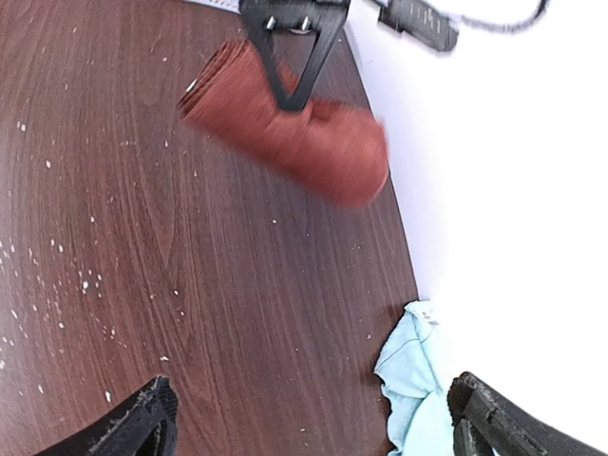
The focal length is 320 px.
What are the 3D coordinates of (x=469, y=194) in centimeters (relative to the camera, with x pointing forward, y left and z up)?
(49.1, -26.9, 5.3)

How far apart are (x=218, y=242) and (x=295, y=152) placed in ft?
0.569

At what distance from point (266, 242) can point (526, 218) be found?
392mm

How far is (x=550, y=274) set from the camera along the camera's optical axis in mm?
393

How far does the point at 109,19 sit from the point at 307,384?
0.526 metres

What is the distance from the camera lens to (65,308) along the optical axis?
0.221 meters

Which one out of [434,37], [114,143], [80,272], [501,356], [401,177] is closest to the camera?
[434,37]

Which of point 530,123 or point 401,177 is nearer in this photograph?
point 530,123

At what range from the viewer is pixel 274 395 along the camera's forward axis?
33.5cm

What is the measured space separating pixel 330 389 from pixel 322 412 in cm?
3.4

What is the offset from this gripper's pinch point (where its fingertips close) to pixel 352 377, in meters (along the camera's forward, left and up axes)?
(0.325, -0.061, -0.159)

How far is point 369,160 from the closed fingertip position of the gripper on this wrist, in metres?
0.164

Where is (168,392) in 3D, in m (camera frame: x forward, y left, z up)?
(0.088, 0.045, -0.054)

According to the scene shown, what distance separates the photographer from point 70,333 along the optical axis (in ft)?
0.718

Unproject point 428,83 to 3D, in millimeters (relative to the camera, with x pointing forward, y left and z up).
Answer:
(526, -221, 263)

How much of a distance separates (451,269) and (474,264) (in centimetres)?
4.4

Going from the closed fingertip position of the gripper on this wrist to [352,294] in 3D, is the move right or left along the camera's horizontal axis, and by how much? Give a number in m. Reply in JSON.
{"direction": "right", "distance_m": 0.062}

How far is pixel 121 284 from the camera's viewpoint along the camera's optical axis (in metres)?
0.262

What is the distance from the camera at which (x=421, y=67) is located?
53.2cm

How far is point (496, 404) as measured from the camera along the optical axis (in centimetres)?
6.6

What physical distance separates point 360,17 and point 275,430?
30.86 inches

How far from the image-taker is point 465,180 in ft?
1.620

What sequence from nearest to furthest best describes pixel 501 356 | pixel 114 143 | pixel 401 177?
1. pixel 114 143
2. pixel 501 356
3. pixel 401 177

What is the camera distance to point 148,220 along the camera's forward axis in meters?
0.293

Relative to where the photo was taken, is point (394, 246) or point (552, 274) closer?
point (552, 274)

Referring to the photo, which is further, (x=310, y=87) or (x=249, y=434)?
(x=249, y=434)

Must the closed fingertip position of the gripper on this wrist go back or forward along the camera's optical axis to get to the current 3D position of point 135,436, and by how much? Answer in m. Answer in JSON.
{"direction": "back", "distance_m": 0.028}
